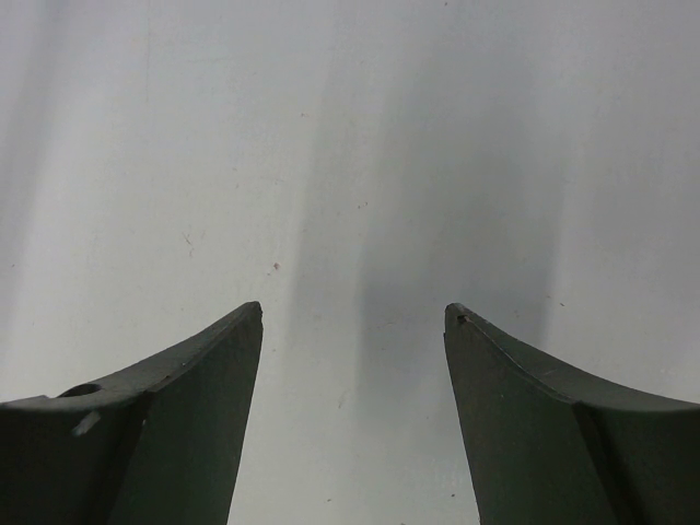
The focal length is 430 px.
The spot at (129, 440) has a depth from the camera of 6.3 centimeters.
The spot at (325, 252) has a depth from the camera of 22.6 centimeters.
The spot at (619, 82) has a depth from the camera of 17.7 centimeters.
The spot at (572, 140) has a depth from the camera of 18.2 centimeters.
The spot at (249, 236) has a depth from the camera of 24.7 centimeters.
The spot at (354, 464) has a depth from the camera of 20.7 centimeters.
